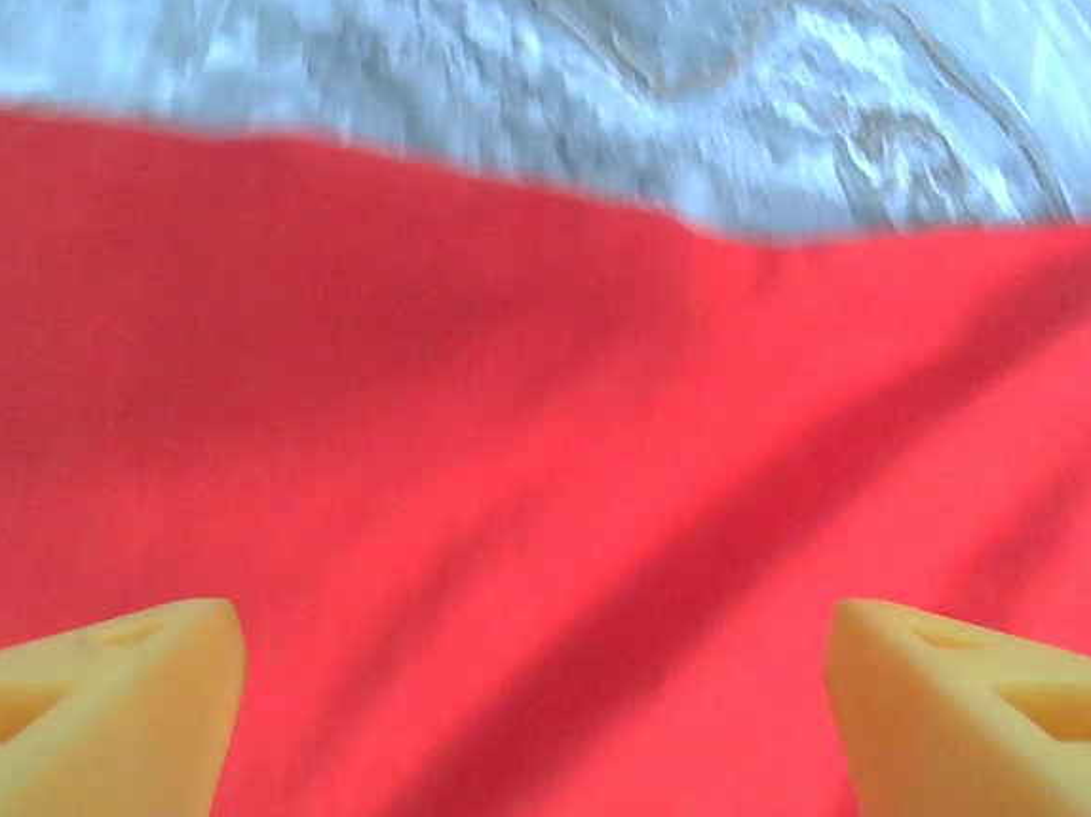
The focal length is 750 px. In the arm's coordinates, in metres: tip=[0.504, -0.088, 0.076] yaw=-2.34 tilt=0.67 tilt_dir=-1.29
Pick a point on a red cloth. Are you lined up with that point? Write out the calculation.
Red cloth: at (533, 470)
Where the gripper would land if lowered straight down: (432, 577)
Offset right in the image ≈ 0.021 m
Offset up in the image ≈ 0.020 m
Image right, in the arm's axes = (cos(yaw), sin(yaw)) = (cos(-2.34), sin(-2.34)) = (-0.696, -0.718)
Image up, in the arm's axes = (-sin(yaw), cos(yaw)) = (0.718, -0.696)
Move = offset right × image right + offset up × image up = 0.021 × (-0.696, -0.718) + 0.020 × (0.718, -0.696) = (0.000, -0.029) m
Target = tip + move = (0.504, -0.088) + (0.000, -0.029) = (0.504, -0.117) m
Length of the move = √(0.000² + (-0.029)²) = 0.029 m
Lined up (within 0.02 m)? 0.029 ≥ 0.02, so no
